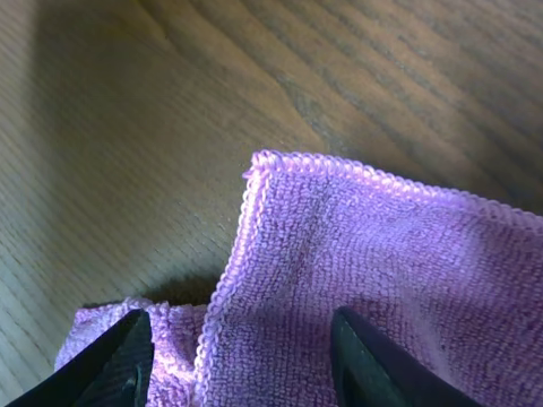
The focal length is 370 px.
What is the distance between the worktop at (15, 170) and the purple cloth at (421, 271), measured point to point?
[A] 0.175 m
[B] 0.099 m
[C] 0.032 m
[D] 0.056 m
[A] 0.175 m
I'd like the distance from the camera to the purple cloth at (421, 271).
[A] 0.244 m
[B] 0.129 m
[B] 0.129 m
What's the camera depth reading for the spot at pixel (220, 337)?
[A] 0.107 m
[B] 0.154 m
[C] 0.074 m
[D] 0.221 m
[A] 0.107 m
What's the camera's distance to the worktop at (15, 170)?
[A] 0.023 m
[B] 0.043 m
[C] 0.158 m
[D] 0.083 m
[C] 0.158 m
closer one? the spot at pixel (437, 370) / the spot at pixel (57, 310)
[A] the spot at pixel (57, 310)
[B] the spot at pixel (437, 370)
[B] the spot at pixel (437, 370)
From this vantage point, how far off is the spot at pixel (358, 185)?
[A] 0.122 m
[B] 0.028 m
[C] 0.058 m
[A] 0.122 m
